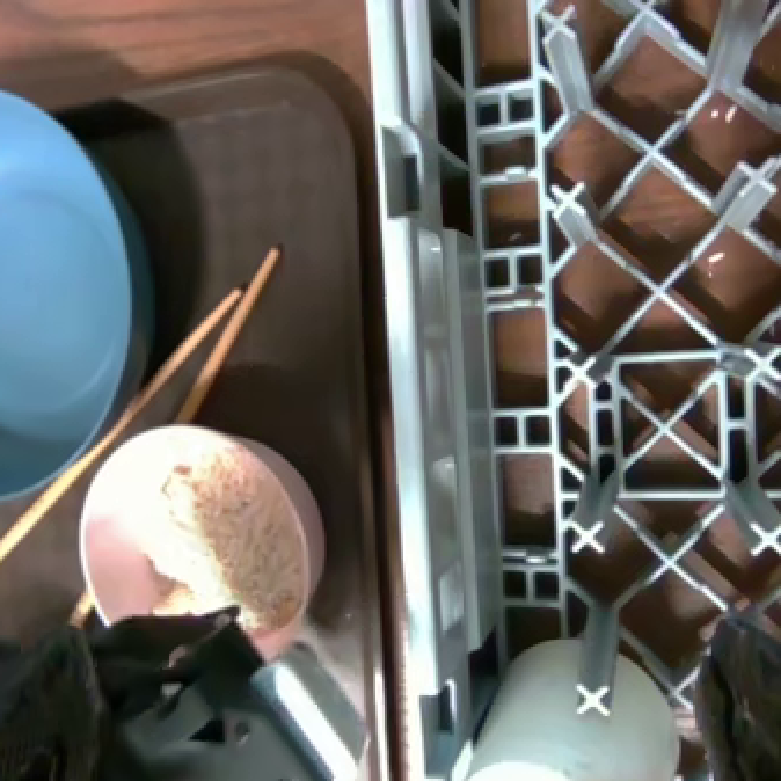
**Question:** If this photo were printed across a two-page spread, which page would the white cup be on, left or right?
**Answer:** Right.

**Question:** Would the white cup be in the half of this photo touching the neighbouring image if the neighbour went on the right?
**Answer:** Yes.

